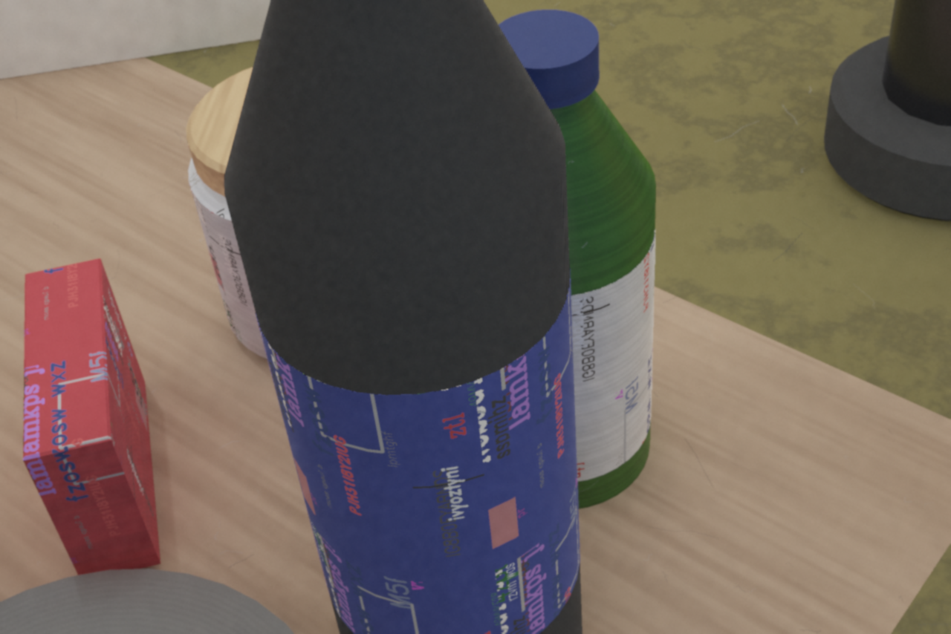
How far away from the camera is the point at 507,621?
1.170ft

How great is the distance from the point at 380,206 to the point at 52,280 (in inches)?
9.33

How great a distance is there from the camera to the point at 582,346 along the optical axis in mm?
398

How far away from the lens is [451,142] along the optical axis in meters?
0.26

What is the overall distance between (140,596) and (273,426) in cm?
9.0

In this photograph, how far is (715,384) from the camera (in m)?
0.49

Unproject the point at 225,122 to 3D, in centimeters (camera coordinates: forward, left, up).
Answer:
(46.9, 8.9, 6.9)

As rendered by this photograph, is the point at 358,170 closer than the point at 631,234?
Yes

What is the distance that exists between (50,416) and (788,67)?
15.40 inches

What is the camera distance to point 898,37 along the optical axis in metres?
0.53

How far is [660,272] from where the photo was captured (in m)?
0.54

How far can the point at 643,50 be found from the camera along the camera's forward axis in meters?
0.66

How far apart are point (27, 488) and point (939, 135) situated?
1.239ft

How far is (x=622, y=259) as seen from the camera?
1.253ft

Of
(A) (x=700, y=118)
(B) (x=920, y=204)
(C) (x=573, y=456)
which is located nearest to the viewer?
(C) (x=573, y=456)

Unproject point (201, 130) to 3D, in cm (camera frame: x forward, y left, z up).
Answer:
(46.7, 9.7, 6.6)

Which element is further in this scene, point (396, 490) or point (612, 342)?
point (612, 342)
